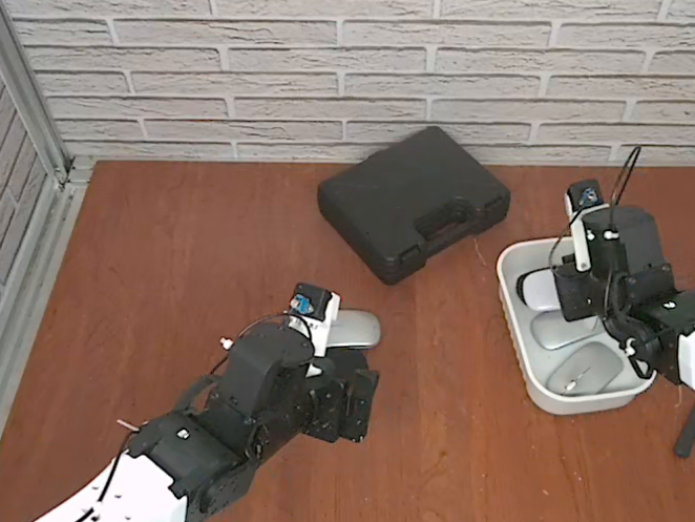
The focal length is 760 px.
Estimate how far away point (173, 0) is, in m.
1.04
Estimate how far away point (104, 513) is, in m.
0.52
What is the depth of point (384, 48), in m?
1.10
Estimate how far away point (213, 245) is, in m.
1.13
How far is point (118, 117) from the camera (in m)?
1.20
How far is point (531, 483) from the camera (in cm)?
90.9
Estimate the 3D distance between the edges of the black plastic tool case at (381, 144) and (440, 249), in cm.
20.2
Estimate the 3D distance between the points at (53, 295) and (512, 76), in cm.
73.9
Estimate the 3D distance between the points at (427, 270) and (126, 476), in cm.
60.7
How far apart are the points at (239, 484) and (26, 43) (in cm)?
79.5
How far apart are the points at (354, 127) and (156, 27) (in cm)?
33.1
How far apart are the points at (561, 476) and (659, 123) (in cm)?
59.7
